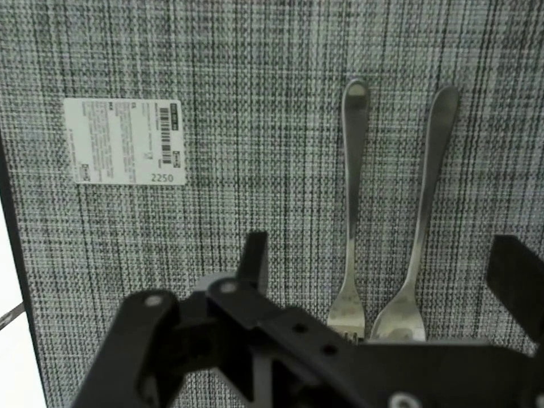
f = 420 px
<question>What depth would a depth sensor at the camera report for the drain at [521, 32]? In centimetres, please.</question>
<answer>No drain in view, so I can't say.</answer>
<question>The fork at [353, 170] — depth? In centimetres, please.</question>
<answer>21.8cm</answer>
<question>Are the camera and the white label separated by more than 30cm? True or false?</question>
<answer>False</answer>
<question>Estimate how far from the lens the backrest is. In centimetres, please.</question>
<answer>The camera can't see the backrest from here.</answer>
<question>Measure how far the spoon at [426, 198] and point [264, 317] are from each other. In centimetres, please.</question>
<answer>15.1cm</answer>
